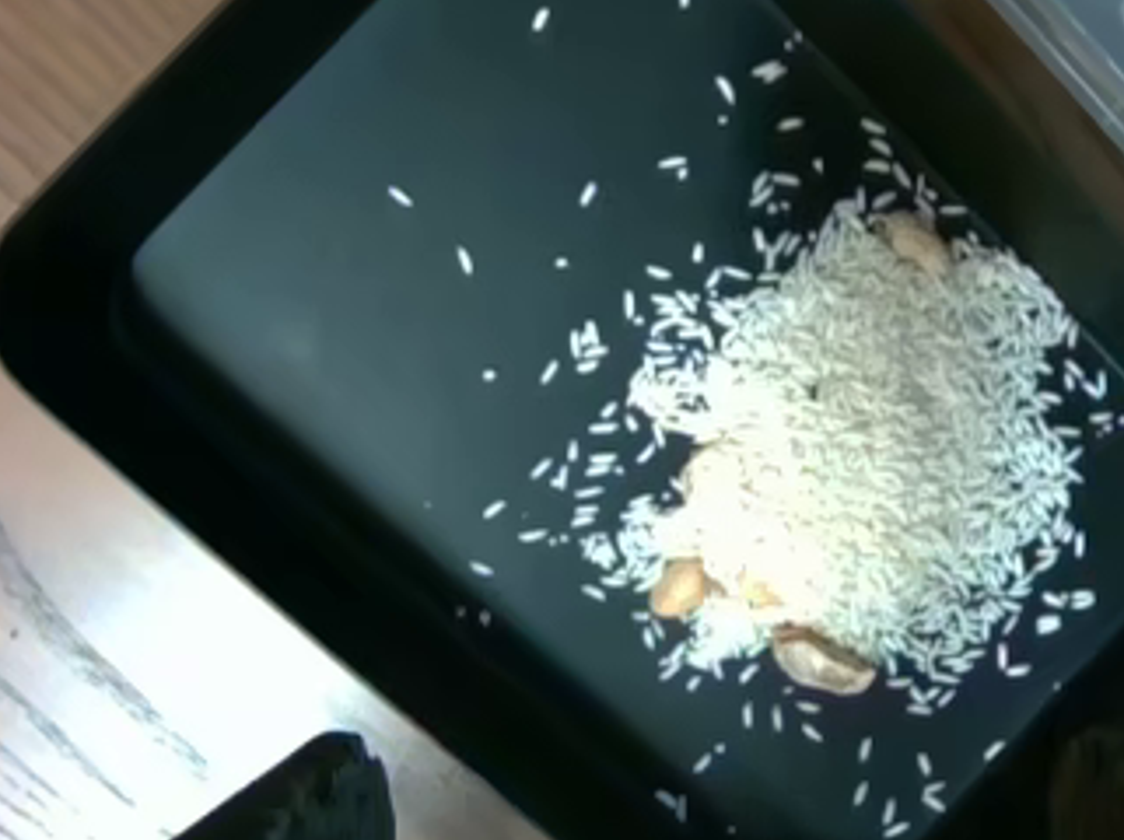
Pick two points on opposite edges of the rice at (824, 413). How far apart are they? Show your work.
Actual size ≈ 11.9 cm
Edge pixels: (642, 357), (1070, 490)
Size in the image = √((1070 - 642)² + (490 - 357)²) = 448 px
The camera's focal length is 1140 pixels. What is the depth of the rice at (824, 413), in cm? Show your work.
Distance from the camera = focal length · actual size / size in the image = 1140 · 11.9 / 448 = 30.3 cm
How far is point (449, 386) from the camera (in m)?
0.279
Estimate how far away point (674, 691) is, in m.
0.294
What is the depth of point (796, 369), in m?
0.288
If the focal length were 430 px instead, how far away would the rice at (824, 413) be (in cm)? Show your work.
Distance from the camera = focal length · actual size / size in the image = 430 · 11.9 / 448 = 11.4 cm
